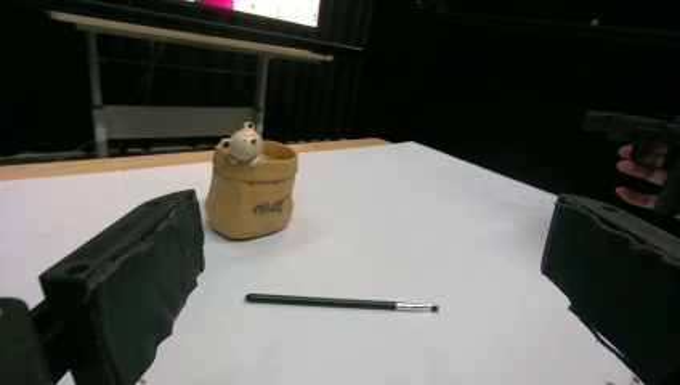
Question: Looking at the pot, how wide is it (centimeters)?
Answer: 7.4 centimetres.

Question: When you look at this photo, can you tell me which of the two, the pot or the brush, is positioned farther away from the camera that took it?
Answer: The pot.

